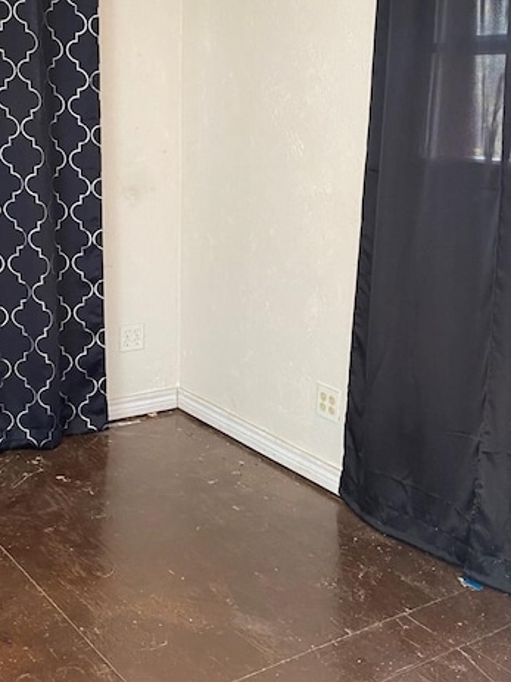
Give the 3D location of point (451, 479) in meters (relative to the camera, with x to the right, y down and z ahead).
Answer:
(0.57, 0.40, 2.73)

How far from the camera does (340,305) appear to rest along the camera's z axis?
310 centimetres

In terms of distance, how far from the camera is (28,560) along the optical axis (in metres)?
2.74

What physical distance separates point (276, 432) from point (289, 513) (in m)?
0.46

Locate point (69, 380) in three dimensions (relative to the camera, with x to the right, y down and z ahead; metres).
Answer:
(-0.73, 0.15, 3.64)

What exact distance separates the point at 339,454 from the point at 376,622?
0.79 meters

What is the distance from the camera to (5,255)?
131 inches

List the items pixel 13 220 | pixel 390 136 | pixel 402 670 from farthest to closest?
pixel 13 220, pixel 390 136, pixel 402 670

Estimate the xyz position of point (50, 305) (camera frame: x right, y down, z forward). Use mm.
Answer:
(-767, -134, 3449)

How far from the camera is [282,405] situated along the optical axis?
3449mm

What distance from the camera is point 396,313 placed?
9.22 feet

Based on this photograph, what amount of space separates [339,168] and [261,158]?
1.42ft

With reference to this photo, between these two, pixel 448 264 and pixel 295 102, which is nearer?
pixel 448 264

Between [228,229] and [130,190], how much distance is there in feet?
1.48

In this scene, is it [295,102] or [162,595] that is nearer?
[162,595]

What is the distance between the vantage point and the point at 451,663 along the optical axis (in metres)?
2.32

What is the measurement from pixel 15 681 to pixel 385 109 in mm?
1835

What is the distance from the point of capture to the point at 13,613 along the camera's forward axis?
2481 millimetres

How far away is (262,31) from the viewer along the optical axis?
10.7 ft

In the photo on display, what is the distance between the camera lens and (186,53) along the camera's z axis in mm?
3657

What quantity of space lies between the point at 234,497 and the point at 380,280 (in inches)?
36.4

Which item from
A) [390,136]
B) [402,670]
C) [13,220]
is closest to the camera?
[402,670]

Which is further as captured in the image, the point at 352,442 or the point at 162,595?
the point at 352,442
